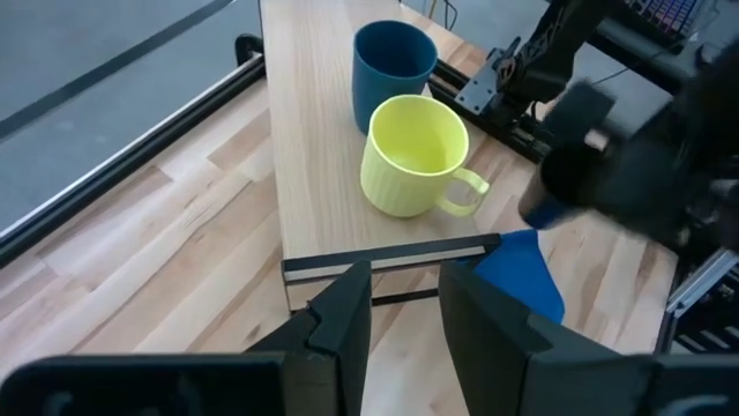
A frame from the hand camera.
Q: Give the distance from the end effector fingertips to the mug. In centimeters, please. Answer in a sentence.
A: It's 28.0 cm.
